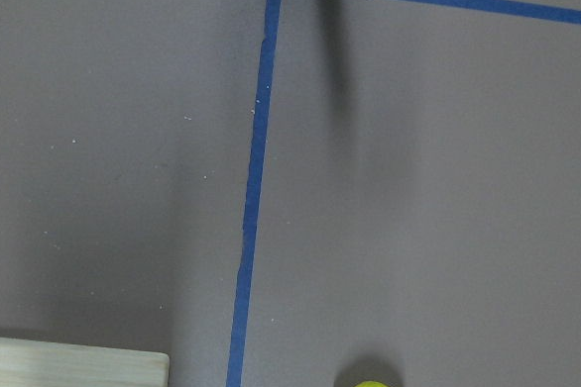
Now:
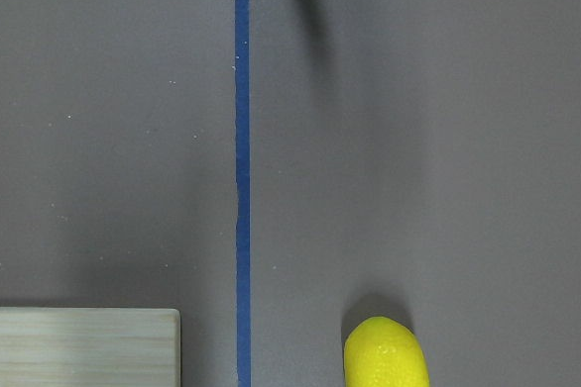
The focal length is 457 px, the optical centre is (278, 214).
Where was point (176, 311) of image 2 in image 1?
[167, 357]
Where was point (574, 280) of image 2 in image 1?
[563, 359]
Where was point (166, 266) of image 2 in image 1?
[160, 308]
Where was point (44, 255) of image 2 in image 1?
[30, 284]
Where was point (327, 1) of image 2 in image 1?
[355, 55]
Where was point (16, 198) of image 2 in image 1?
[6, 220]
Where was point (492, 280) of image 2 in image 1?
[486, 352]
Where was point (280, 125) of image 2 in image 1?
[293, 175]
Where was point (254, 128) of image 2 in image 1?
[267, 175]
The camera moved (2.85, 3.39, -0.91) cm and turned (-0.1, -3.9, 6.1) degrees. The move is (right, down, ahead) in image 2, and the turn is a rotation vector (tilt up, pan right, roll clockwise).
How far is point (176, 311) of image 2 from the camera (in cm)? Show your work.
Match in image 1: (167, 357)
Lens distortion: small
Corrected for the turn = (167, 357) rotated by (0.1, 3.9, -6.1) degrees = (215, 363)
Parallax in y = 363 − 311 = 52 px
Pixels from centre = 363 − 214 = 149 px
Depth = (focal length × move down − pixels from centre × move ahead) / parallax = (457 × 3.39 − 149 × (-0.91)) / 52 = (1549.23 − (-135.59)) / 52 = 1684.82 / 52 = 32.4 cm
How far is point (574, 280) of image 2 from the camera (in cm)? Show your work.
Match in image 1: (563, 359)
Lens distortion: small
Corrected for the turn = (563, 359) rotated by (0.1, 3.9, -6.1) degrees = (623, 331)
Parallax in y = 331 − 280 = 51 px
Pixels from centre = 331 − 214 = 117 px
Depth = (focal length × move down − pixels from centre × move ahead) / parallax = (457 × 3.39 − 117 × (-0.91)) / 51 = (1549.23 − (-106.47)) / 51 = 1655.7 / 51 = 32.5 cm
